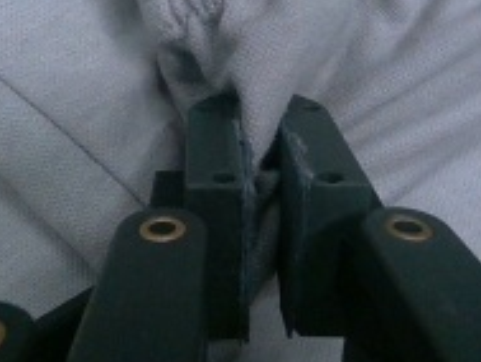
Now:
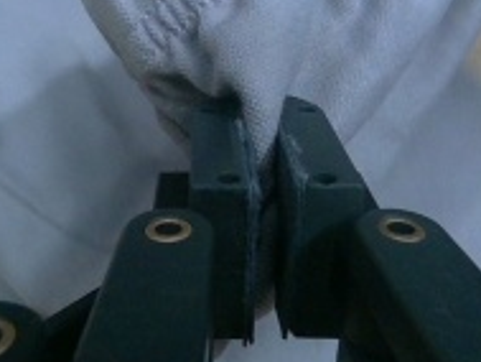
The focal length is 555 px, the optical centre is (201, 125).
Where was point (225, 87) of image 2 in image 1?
moved
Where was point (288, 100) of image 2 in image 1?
moved
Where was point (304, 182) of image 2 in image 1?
on the gripper
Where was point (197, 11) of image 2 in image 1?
moved
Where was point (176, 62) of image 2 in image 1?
moved
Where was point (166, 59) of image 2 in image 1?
moved
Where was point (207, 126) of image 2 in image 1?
on the gripper
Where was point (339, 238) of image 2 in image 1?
on the gripper
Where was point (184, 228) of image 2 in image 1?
on the gripper
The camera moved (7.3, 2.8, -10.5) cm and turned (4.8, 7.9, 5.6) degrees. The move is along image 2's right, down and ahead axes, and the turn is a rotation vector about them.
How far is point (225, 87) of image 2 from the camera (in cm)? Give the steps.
In image 1: it moved, so can't triangulate
Depth by eye ≈ 10.4 cm
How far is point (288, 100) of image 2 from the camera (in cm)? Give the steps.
In image 1: it moved, so can't triangulate
Depth by eye ≈ 11.0 cm
